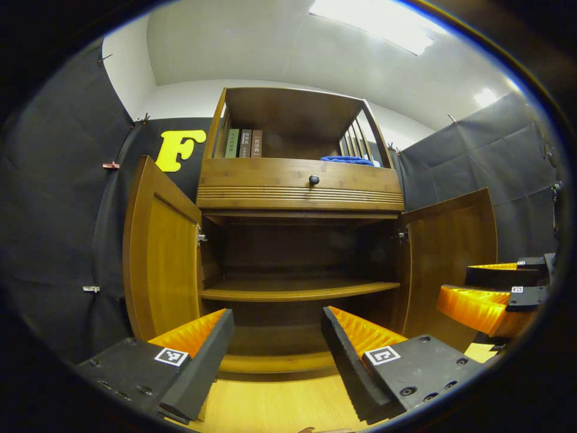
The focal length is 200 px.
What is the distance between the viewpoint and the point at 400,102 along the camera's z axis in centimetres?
185.6

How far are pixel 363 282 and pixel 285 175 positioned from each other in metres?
0.427

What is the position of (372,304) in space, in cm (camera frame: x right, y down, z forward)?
(32.1, 36.6, 60.0)

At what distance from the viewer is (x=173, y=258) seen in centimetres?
26.0

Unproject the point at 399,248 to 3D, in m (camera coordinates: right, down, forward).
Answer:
(0.329, 0.106, 0.495)

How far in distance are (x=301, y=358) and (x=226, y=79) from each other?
2961 mm

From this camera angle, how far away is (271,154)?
890 millimetres

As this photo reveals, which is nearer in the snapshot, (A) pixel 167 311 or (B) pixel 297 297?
(A) pixel 167 311

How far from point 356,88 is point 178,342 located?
2736mm

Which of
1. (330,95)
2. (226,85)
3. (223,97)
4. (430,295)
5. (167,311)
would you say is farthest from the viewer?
(226,85)

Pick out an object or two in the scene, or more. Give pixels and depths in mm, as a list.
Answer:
- cabinet (302, 240): 777 mm

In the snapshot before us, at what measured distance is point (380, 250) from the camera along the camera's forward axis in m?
0.599

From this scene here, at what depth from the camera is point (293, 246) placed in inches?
30.33

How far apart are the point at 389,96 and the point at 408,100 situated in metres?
0.298

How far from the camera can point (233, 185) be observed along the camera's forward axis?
1.469 feet

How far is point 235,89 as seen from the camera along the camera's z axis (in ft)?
1.979

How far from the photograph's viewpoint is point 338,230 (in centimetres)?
79.1

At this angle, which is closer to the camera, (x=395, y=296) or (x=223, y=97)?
(x=395, y=296)
